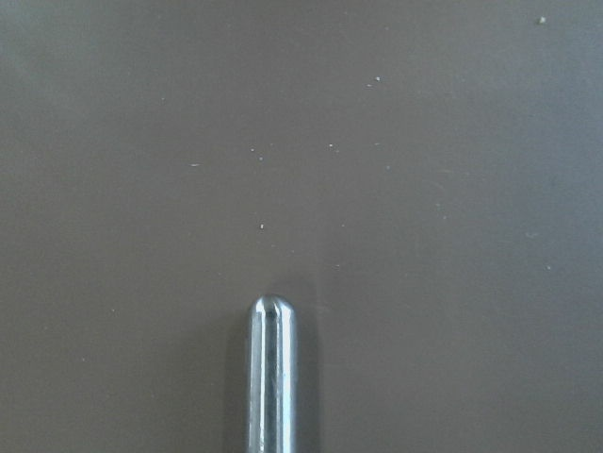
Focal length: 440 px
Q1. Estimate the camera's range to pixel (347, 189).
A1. 236 mm

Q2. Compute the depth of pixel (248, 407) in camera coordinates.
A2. 200 mm

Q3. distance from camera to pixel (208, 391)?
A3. 213 mm

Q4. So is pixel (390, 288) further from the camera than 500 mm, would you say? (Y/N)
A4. N

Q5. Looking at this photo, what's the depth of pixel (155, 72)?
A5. 245 mm

